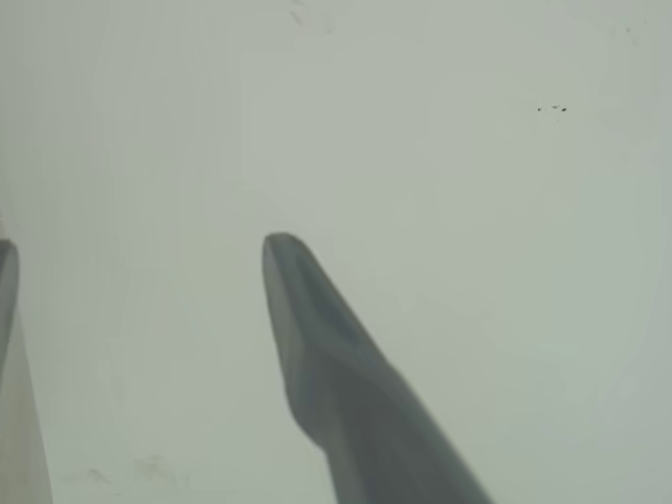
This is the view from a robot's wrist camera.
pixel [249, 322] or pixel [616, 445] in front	Pixel [249, 322].
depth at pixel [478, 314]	85.9 cm.
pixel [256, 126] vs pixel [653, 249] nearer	Pixel [256, 126].
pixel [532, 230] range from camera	78.7 cm.
